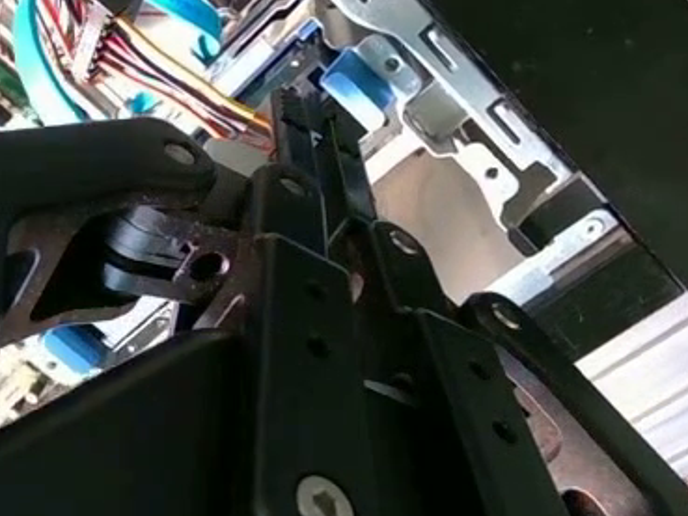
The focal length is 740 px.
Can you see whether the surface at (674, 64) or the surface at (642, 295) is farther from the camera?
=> the surface at (642, 295)
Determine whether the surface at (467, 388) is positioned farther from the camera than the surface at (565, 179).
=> no
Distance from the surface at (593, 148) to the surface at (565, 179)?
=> ~0.5 in
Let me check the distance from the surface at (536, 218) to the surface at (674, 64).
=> ~1.7 in
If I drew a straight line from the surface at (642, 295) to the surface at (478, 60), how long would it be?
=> ~2.7 in
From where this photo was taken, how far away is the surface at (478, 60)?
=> ~5.9 in
